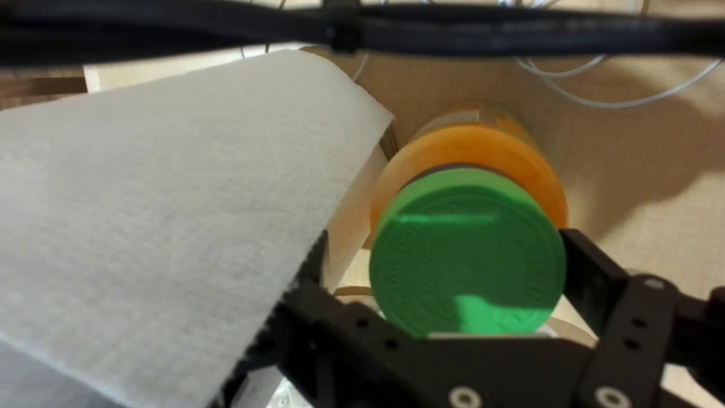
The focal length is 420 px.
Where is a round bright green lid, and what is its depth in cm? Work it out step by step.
Location: (469, 259)
Opposite edges: (371, 255), (563, 248)
Apparent size = sqrt((563 - 371)**2 + (255 - 248)**2) = 192 px
Actual size ~ 6.6 cm
Depth = focal length * actual size / apparent size = 420 * 6.6 / 192 = 14.4 cm
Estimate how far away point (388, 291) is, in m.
0.155
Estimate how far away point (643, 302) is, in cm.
10.5
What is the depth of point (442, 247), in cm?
14.7
